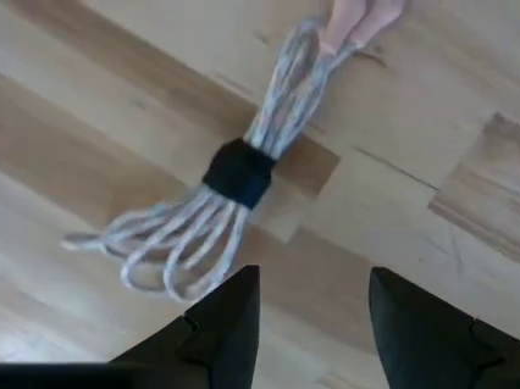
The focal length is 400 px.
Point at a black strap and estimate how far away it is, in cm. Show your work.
Location: (237, 177)
Edges: (214, 156), (266, 189)
Apparent span = √((266 − 214)² + (189 − 156)²) = 62 px
True span ≈ 2.5 cm
Distance = focal length × true span ÷ apparent span = 400 × 2.5 ÷ 62 = 16.1 cm
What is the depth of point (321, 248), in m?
0.18
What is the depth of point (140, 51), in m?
0.17
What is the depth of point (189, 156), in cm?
17.9
